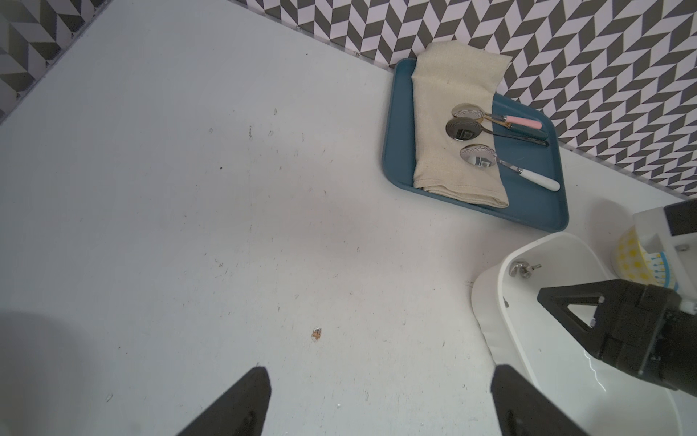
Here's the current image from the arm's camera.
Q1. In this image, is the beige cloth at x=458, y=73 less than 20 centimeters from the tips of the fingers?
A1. no

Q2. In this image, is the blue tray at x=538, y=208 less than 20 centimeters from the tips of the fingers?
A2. no

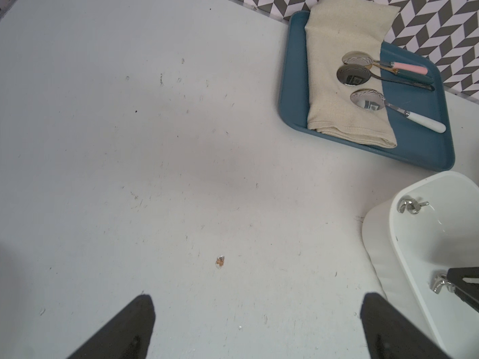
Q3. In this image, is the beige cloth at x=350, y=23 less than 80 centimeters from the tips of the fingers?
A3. yes

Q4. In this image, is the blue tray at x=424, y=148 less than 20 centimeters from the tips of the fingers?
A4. no

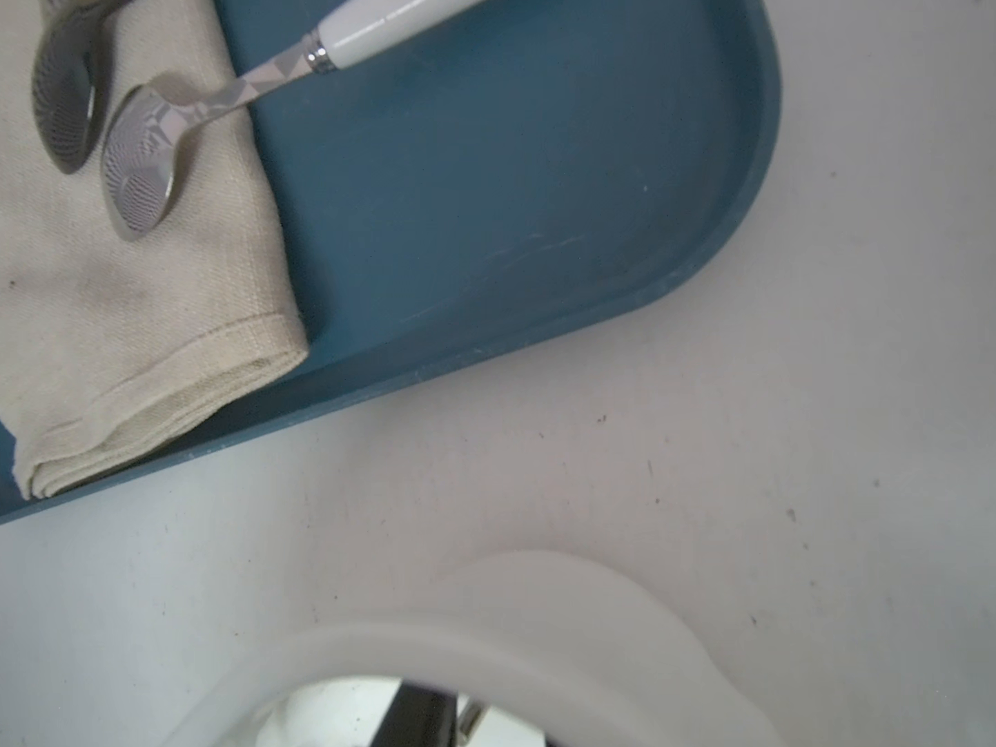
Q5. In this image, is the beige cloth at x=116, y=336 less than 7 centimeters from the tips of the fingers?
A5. no

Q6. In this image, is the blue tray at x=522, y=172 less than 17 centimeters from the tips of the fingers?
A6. yes

